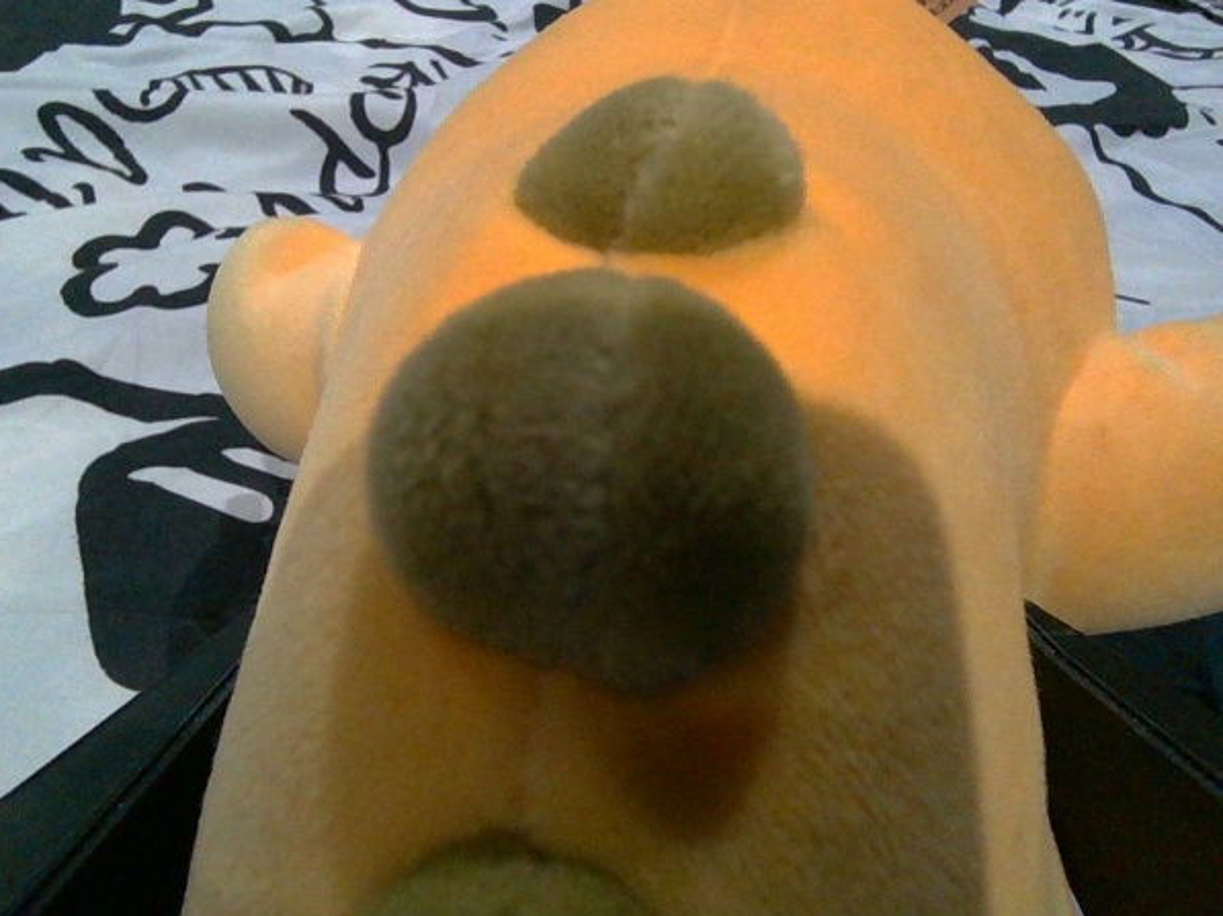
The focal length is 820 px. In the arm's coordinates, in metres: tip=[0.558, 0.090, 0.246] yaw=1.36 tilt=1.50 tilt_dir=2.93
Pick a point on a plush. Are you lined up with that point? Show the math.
Plush: at (619, 837)
Spot straight below the gripper: (632, 618)
Error right in the image ≈ -0.005 m
Error up in the image ≈ -0.038 m
Image right, in the arm's axes = (cos(yaw), sin(yaw)) = (cos(1.36), sin(1.36)) = (0.209, 0.978)
Image up, in the arm's axes = (-sin(yaw), cos(yaw)) = (-0.978, 0.209)
Move = error right * image right + error up * image up = -0.005 * (0.209, 0.978) + (-0.038) * (-0.978, 0.209) = (0.036, -0.013) m
New position = tip + move = (0.558, 0.090) + (0.036, -0.013) = (0.594, 0.077) m
Length of the move = sqrt(0.036^2 + (-0.013)^2) = 0.038 m
Lined up (within 0.02 m)? 0.038 >= 0.02, so no
